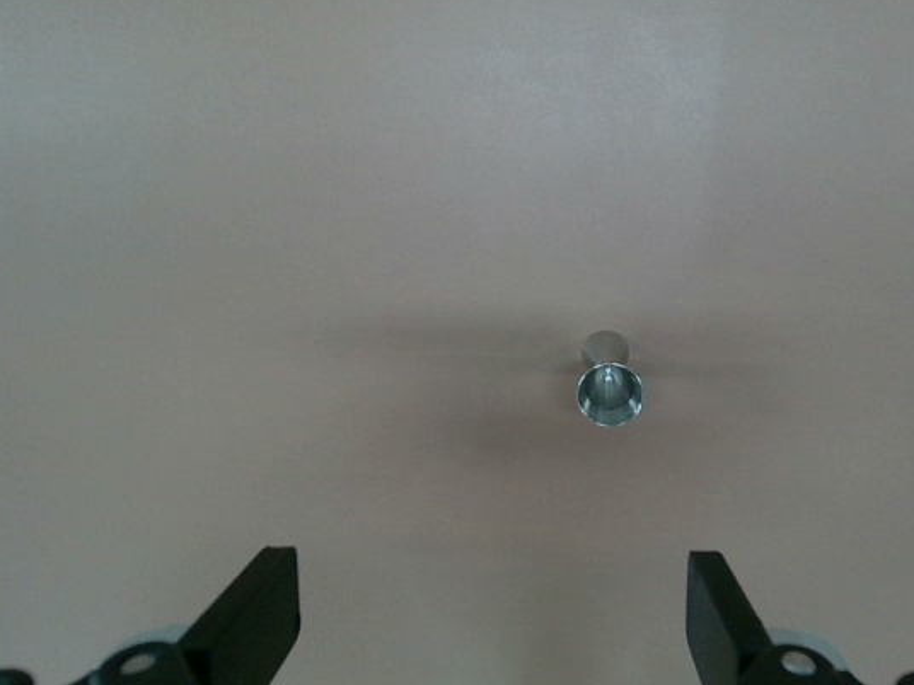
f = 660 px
Ignoring left-right and up-down, how far ahead of the fingers along the gripper's pointing direction is the small silver jigger at pixel (609, 389)? In meters, please. Answer in JSON.
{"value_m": 0.344}
Give the horizontal offset in the image from the fingertips to the small silver jigger at pixel (609, 389). In meters, please. Answer in JSON. Positive means right.
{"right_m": 0.065}
